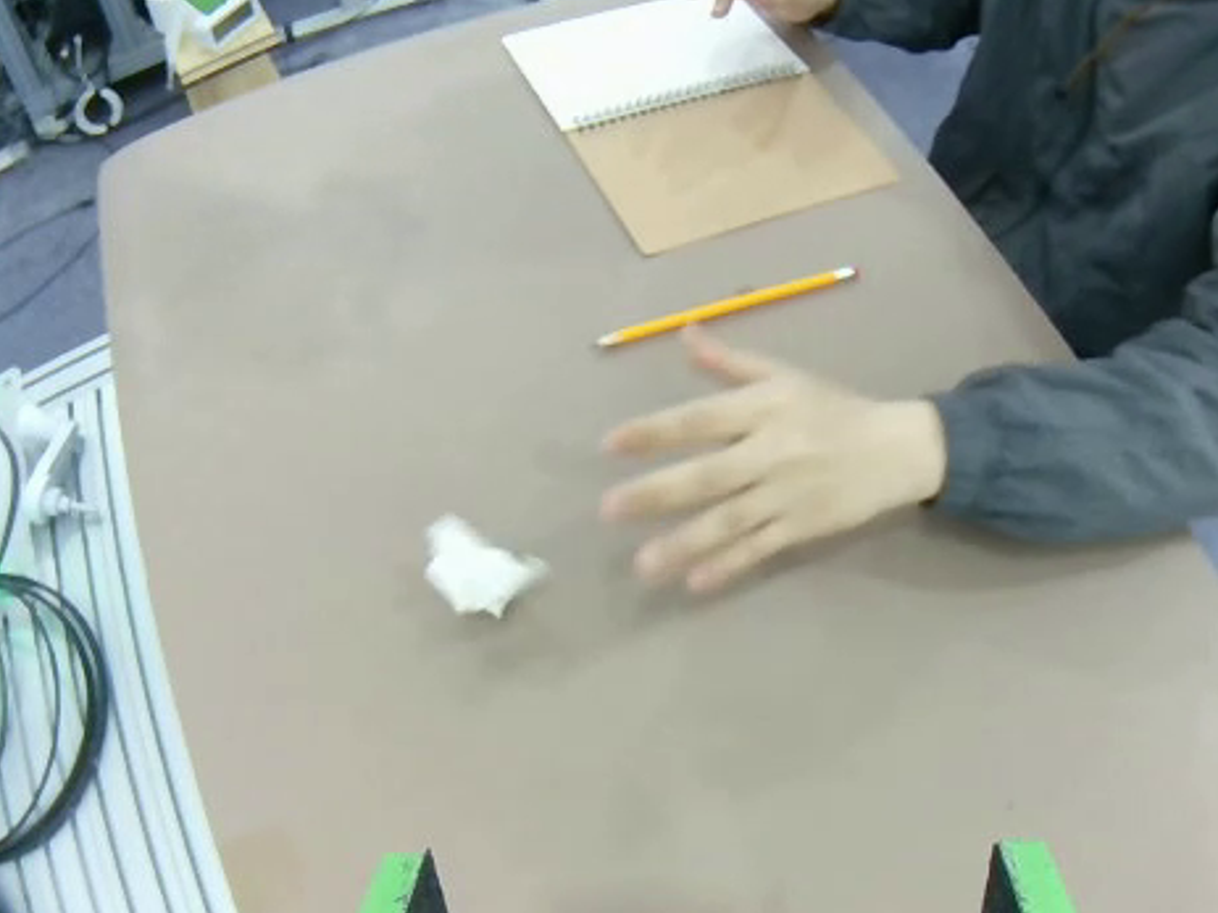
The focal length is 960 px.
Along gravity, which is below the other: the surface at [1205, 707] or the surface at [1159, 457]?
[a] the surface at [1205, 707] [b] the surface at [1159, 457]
a
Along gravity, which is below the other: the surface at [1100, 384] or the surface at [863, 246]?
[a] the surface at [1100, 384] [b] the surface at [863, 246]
b
